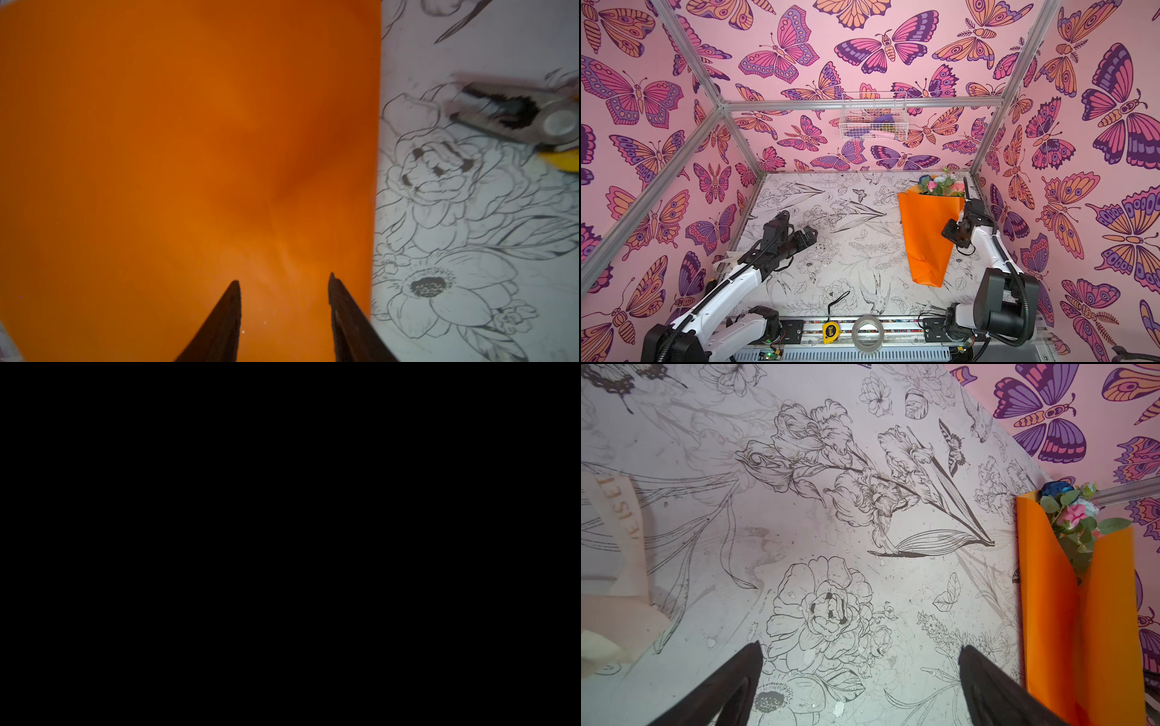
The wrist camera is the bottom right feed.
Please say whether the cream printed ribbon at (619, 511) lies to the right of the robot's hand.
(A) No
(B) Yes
A
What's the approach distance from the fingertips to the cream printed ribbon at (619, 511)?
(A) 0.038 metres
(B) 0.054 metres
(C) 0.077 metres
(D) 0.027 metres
C
